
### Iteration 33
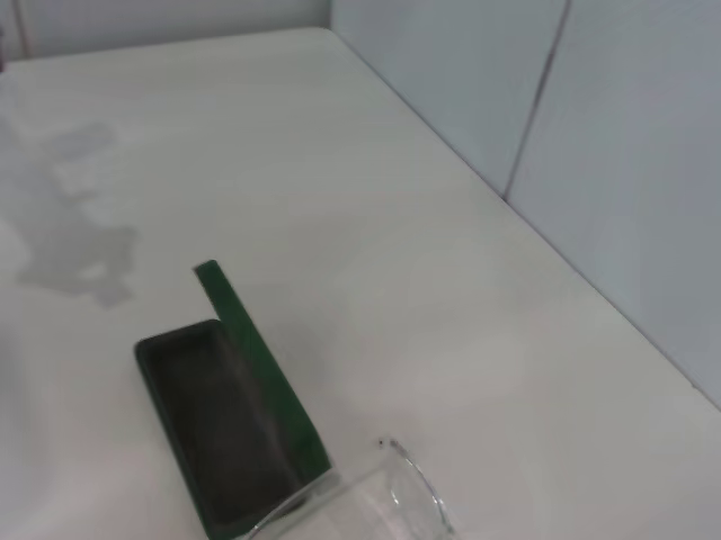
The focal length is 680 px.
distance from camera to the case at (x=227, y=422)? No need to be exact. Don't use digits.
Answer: Four hundred sixty-five millimetres.
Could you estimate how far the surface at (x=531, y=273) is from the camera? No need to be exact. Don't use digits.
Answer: Six hundred sixteen millimetres.
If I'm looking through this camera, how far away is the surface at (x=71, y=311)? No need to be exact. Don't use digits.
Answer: Five hundred twenty-four millimetres.
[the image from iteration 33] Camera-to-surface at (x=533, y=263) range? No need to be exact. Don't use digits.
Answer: Six hundred twenty-five millimetres.
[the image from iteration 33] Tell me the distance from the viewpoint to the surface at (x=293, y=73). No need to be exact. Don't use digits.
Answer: Eight hundred fifty millimetres.

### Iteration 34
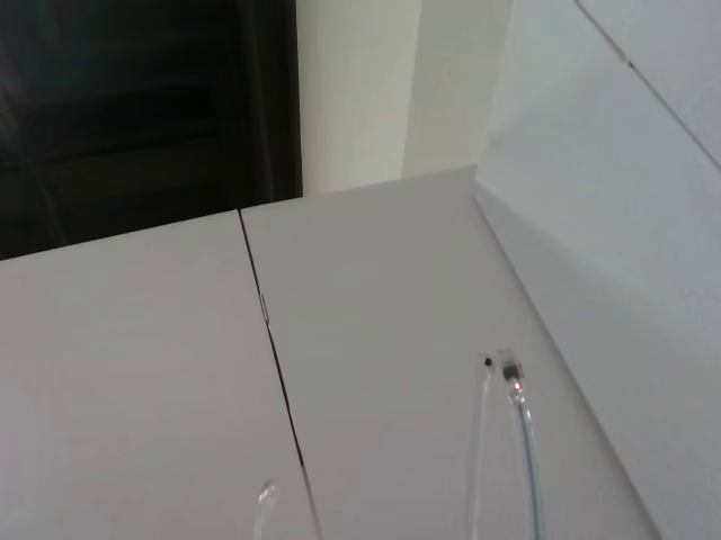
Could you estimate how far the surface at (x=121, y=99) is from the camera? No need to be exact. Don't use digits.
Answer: Three thousand two hundred sixty-three millimetres.
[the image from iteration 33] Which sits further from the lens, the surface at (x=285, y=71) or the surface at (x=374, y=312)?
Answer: The surface at (x=285, y=71).
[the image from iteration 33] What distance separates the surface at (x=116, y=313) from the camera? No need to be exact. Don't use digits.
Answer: Five hundred twenty-eight millimetres.
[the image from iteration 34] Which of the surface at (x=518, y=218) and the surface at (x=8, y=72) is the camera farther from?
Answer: The surface at (x=8, y=72).
